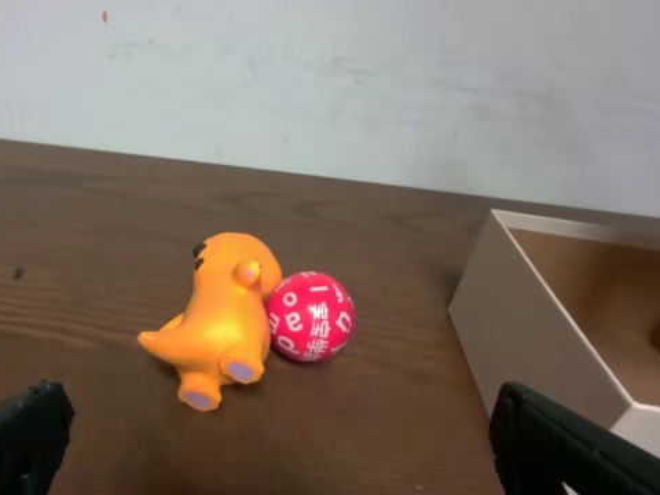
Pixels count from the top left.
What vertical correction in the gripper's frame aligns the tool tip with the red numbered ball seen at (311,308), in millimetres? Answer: down: 91 millimetres
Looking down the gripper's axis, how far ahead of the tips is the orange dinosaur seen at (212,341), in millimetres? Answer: 134 millimetres
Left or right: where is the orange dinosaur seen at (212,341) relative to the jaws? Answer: left
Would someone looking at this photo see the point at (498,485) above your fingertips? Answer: no
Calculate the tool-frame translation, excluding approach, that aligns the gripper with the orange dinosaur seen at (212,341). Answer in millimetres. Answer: left: 34 millimetres, down: 86 millimetres
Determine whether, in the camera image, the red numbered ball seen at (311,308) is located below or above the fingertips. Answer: above
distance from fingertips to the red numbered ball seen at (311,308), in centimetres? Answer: 19.8 centimetres
